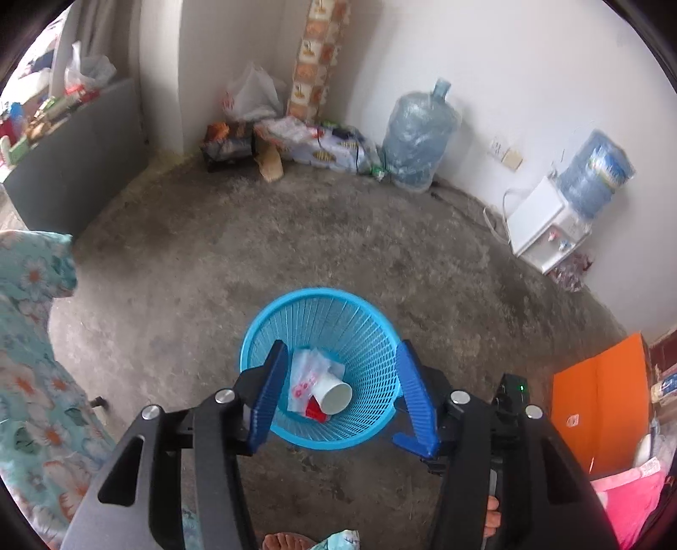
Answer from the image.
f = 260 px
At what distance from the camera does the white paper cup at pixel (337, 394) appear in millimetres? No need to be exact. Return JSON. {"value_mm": 462}
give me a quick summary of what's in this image A gripper with blue finger pads is held over a blue plastic basket with a few items in it on a bare concrete floor, with household clutter along the walls and part of a person in floral clothing at the left.
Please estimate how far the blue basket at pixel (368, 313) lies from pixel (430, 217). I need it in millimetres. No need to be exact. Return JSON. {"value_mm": 697}
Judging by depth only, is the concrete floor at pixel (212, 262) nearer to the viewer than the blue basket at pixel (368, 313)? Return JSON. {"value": false}
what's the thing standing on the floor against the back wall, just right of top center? It's a large clear bluish water jug.
